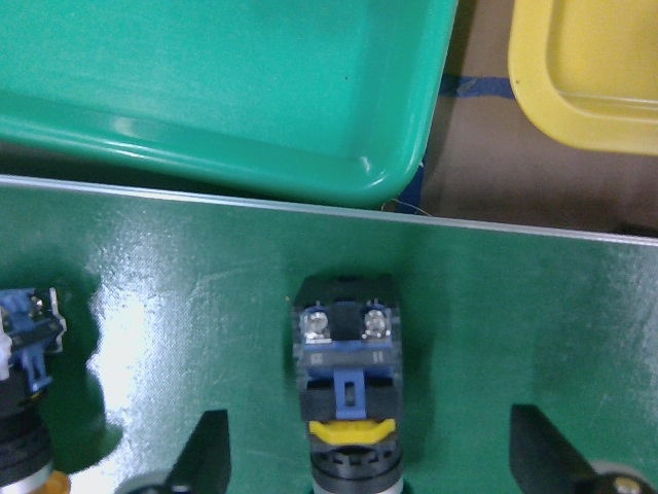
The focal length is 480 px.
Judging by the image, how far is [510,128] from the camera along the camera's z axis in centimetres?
21.5

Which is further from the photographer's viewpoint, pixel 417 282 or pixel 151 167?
pixel 151 167

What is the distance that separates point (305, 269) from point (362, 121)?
8.7cm

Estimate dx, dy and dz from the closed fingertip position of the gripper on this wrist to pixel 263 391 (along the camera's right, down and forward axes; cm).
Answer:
(-3.5, -0.7, 0.8)

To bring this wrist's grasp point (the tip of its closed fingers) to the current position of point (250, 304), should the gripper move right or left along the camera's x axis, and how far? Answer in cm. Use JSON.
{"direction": "left", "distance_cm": 3.9}

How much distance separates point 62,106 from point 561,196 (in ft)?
0.760

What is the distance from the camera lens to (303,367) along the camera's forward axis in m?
0.142

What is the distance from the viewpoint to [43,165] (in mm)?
224

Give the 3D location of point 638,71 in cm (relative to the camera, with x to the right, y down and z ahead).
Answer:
(13.4, -7.6, 20.7)

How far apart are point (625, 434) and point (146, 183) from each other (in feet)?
0.703

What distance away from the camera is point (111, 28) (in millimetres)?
214

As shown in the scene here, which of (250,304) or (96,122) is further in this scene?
(96,122)

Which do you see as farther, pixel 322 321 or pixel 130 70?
pixel 130 70

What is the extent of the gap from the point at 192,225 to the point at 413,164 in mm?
91

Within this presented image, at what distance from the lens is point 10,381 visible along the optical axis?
0.493ft

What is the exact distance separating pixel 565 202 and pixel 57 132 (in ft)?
0.738

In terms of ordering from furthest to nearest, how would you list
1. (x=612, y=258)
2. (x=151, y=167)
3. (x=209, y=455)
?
(x=151, y=167), (x=612, y=258), (x=209, y=455)

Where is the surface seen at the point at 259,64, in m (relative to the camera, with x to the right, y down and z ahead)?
(-0.032, -0.082, 0.214)

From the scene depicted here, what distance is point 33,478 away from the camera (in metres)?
0.156

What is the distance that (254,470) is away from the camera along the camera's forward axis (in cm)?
17.3

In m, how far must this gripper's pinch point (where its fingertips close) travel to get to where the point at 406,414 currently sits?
0.016

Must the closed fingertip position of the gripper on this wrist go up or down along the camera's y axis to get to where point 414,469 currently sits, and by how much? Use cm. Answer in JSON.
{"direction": "down", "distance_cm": 2.1}

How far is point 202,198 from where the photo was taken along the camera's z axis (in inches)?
6.35

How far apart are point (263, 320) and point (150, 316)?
0.130ft

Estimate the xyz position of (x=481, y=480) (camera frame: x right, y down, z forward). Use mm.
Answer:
(53, 82, 169)

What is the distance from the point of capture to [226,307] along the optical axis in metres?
0.164

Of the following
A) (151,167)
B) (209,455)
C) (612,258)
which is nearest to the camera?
(209,455)
